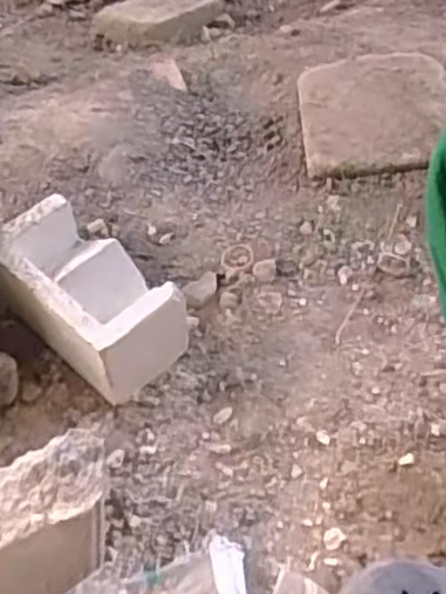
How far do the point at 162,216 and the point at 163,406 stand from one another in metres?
0.244

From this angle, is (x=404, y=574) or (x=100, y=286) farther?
(x=100, y=286)

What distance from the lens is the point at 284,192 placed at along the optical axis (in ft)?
3.043

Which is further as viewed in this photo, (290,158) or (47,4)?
(47,4)

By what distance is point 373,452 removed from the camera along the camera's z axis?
73.8 centimetres

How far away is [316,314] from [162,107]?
16.36 inches

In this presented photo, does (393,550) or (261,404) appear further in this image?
(261,404)

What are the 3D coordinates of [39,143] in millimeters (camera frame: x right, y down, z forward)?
(-237, -200, 1008)

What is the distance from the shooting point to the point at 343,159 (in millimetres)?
905

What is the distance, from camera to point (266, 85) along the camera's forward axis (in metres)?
1.074

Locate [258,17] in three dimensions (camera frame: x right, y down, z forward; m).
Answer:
(0.067, -0.554, 1.471)

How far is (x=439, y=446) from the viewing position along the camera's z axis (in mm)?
728

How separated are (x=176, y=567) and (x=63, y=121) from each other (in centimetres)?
59.5

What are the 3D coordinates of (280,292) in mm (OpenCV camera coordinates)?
(63, -6, 852)

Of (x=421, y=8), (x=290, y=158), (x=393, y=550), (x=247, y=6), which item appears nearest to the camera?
(x=393, y=550)

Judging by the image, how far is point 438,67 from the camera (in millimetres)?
977

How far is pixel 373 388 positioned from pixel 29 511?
328mm

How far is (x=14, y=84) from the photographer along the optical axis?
1.283 m

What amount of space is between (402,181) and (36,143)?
1.553 ft

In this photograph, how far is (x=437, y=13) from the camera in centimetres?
119.8

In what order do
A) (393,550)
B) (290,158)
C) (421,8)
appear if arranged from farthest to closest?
(421,8)
(290,158)
(393,550)

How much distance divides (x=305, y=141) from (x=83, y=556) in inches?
20.46

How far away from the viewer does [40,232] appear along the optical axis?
0.830m
